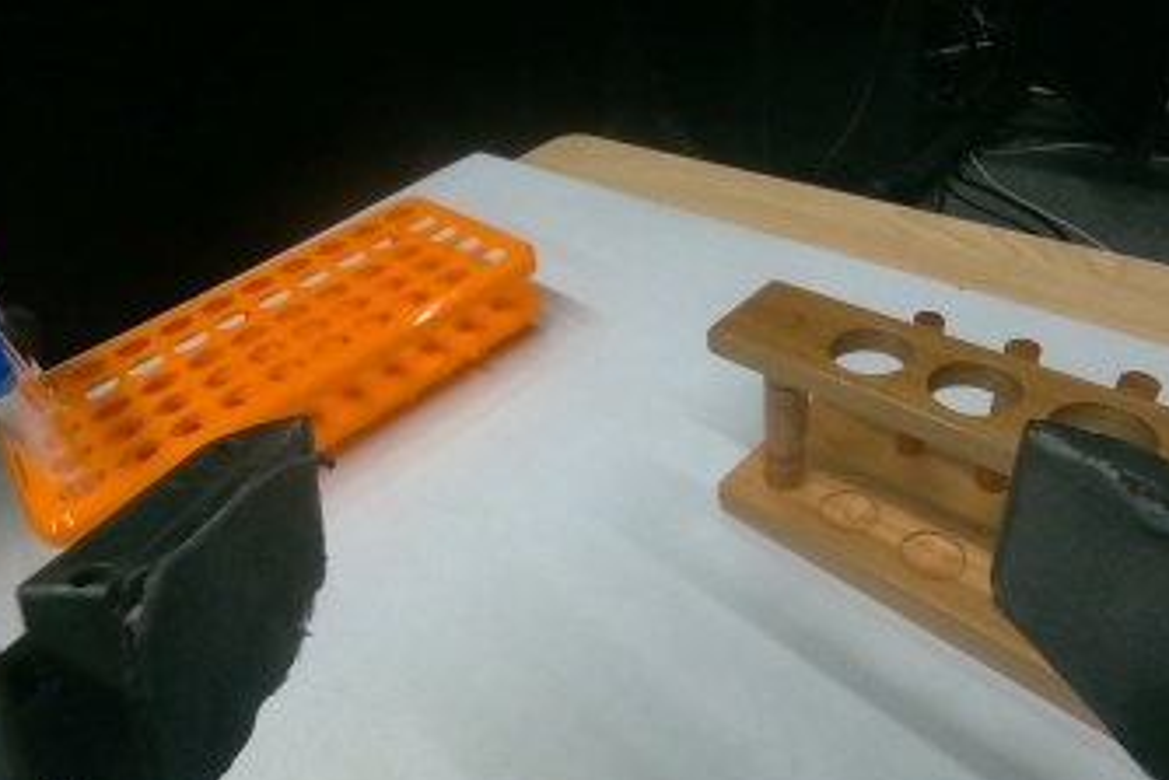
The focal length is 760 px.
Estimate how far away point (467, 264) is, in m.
0.38
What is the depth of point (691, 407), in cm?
34.1
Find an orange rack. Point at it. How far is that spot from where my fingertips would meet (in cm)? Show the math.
Where the fingertips would meet: pixel (639, 456), depth ≈ 11.2 cm
Orange rack: pixel (341, 327), depth ≈ 35.3 cm
Ahead = object depth − fingertip depth = 35.3 − 11.2 = 24.1 cm
Right of the fingertips ≈ -11.9 cm
Down from the fingertips ≈ -4.6 cm
Total distance = √(ahead² + right² + down²) = √(24.1² + (-11.9)² + (-4.6)²) = 27.3 cm
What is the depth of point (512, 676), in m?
0.25
